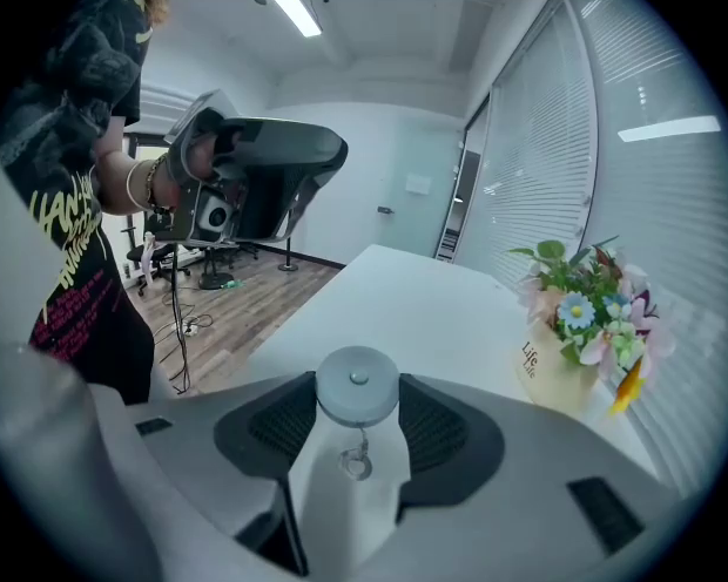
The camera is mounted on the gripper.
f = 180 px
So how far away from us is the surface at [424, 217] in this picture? The camera is 2.061 m from the surface at [424, 217].
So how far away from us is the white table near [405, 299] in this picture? The camera is 0.341 m from the white table near [405, 299].
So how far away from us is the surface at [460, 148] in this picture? The camera is 1.648 m from the surface at [460, 148].
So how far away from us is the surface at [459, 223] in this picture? The camera is 2.010 m from the surface at [459, 223].
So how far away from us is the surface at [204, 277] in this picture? The camera is 1.607 m from the surface at [204, 277].
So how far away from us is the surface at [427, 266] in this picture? The camera is 0.604 m from the surface at [427, 266].
